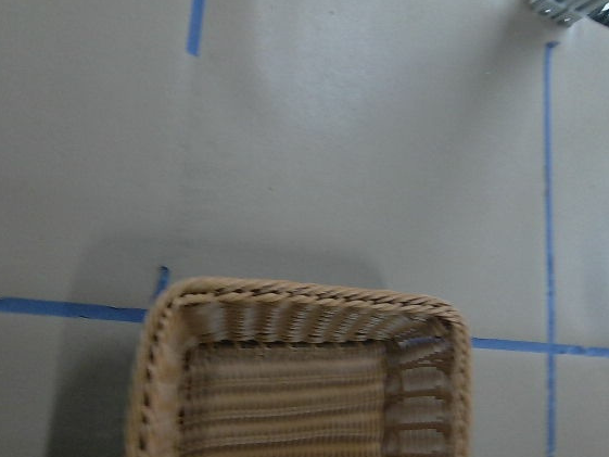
What's the 3D distance point 275,273 to point 424,393?
Answer: Straight line: 15.2 cm.
What's the 3D distance point 250,45 to point 547,35?
Answer: Straight line: 37.5 cm.
What's the 3D distance point 559,439 to point 128,199?
Answer: Straight line: 46.8 cm.
Seen from the camera, which is farther off, point 346,240 or point 559,439?
Answer: Point 559,439 is farther.
Distance of point 275,273 from camera < 74 cm? (yes/no)
Answer: Yes.
What distance is point 128,199 from the camera at?
Answer: Maybe 35.9 cm.
Let me know the depth of point 250,45.
Answer: Maybe 42.3 cm.
State how much farther from the camera point 547,35 is than point 424,393.
Answer: Roughly 19.7 cm.
